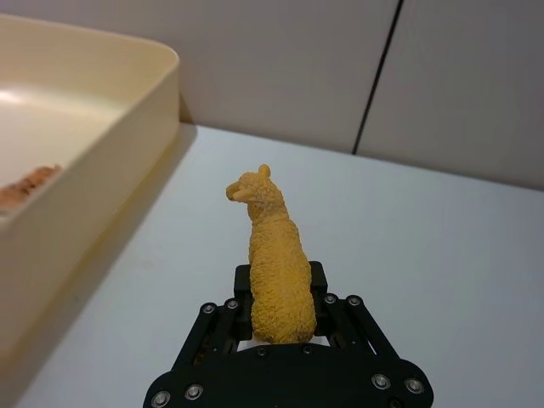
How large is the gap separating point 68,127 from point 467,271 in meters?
0.408

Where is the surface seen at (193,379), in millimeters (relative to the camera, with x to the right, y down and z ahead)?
(-25, 54, 102)

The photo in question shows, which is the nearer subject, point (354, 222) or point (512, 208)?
point (354, 222)

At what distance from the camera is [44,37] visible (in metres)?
0.340

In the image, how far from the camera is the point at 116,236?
0.258 meters

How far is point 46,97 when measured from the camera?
371 mm

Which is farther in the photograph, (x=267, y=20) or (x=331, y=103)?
(x=331, y=103)

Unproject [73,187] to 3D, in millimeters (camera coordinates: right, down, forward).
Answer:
(-117, -10, 194)

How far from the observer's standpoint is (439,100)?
334 millimetres

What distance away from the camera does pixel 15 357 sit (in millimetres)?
192

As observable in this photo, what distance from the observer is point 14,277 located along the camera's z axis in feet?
0.553

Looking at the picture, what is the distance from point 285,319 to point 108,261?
0.536 feet

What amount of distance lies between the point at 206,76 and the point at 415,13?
8.16 inches

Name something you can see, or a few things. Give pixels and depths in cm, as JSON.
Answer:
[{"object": "alpaca", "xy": [276, 272], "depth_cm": 15.1}, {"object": "box wall", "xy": [86, 195], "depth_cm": 21.0}]

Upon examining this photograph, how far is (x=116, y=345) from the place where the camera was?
207 mm

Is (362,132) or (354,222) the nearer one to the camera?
(354,222)

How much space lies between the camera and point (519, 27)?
11.15 inches

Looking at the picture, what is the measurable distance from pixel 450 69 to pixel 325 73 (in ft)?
0.383
